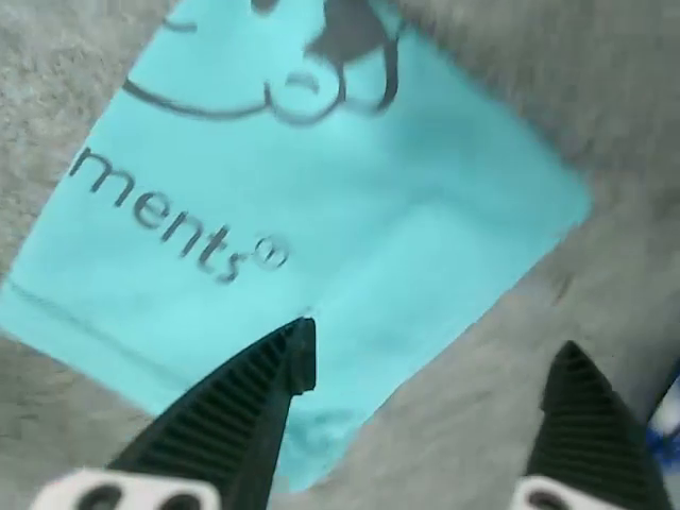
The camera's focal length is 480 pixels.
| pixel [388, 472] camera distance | 0.232 m. |
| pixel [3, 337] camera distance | 0.214 m. |
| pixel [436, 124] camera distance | 0.176 m. |
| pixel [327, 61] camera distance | 0.170 m. |
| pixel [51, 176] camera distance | 0.188 m. |
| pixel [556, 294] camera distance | 0.196 m. |
